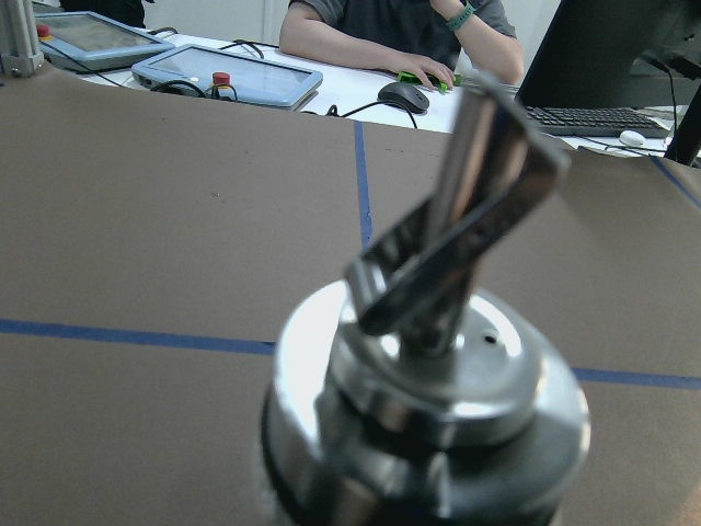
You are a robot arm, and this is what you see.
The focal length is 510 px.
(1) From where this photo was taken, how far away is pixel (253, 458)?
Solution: 24.4 cm
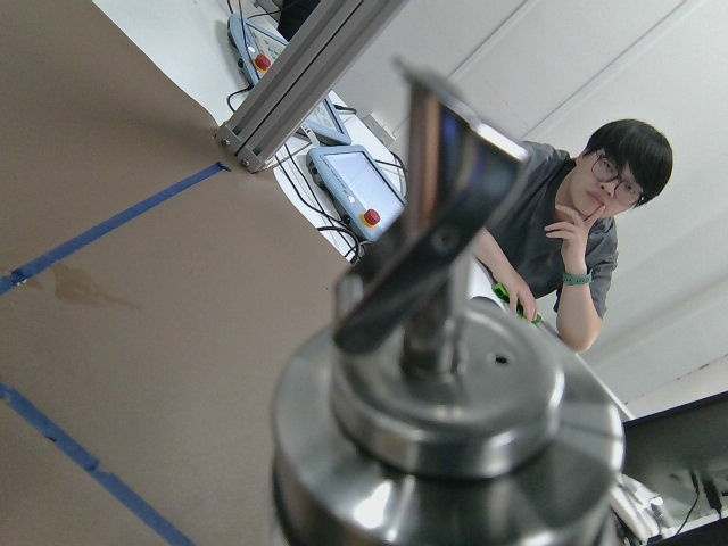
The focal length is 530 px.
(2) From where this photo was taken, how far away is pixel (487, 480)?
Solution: 13.4 cm
